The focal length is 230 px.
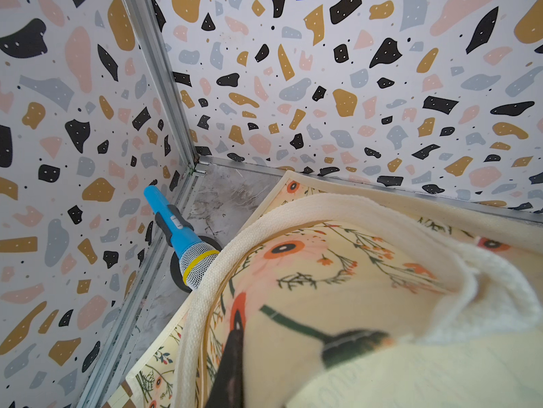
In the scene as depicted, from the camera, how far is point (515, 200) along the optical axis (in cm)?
57.6

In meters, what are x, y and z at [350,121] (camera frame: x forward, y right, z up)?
(0.490, 0.158, 0.155)

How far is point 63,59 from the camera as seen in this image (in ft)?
0.901

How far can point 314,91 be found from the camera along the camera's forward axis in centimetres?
45.3

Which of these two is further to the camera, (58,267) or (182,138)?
(182,138)

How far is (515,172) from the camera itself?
0.521 m

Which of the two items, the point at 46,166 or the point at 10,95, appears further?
the point at 46,166

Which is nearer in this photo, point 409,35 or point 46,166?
point 46,166

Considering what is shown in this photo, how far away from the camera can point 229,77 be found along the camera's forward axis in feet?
1.485

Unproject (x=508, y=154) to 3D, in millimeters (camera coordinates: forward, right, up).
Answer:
(493, 453, 88)

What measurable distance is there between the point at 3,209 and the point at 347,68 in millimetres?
518

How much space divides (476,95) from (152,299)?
667mm

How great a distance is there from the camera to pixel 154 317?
1.321 feet

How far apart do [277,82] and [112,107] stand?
0.973ft

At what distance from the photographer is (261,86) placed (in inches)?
18.01

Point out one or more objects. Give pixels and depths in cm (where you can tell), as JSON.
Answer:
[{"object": "handle", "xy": [205, 303]}, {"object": "blue microphone", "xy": [180, 236], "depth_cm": 27.0}]

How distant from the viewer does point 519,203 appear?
0.581 m

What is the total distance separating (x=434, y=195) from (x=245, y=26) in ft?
1.814
